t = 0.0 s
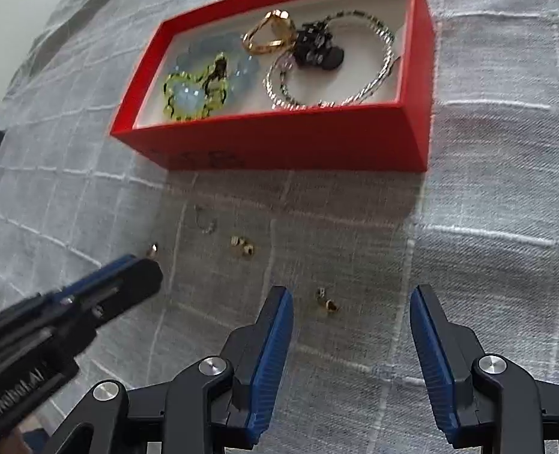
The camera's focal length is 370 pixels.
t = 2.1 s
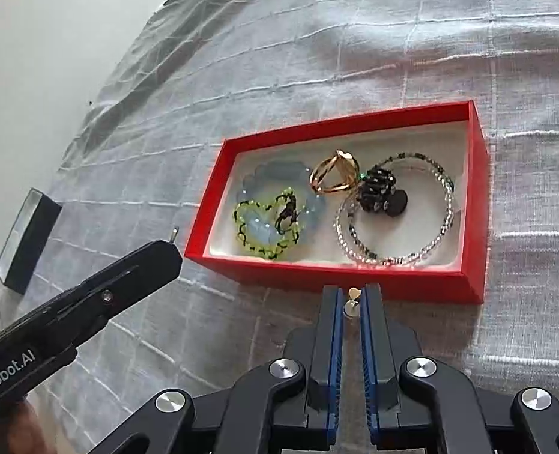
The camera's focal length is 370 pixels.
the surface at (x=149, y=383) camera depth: 30.0 cm
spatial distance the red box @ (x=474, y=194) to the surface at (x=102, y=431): 39.7 cm
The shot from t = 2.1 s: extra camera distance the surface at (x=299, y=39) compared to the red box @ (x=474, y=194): 22.3 cm
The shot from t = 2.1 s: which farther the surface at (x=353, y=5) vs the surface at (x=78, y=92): the surface at (x=78, y=92)
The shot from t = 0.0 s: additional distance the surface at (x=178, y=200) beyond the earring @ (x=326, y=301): 6.6 cm
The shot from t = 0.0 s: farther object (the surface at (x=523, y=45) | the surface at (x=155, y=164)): the surface at (x=155, y=164)
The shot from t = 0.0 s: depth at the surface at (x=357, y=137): 14.7 cm
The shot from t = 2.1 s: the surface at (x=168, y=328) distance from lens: 30.9 cm
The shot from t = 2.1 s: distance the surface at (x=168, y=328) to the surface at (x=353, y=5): 37.6 cm
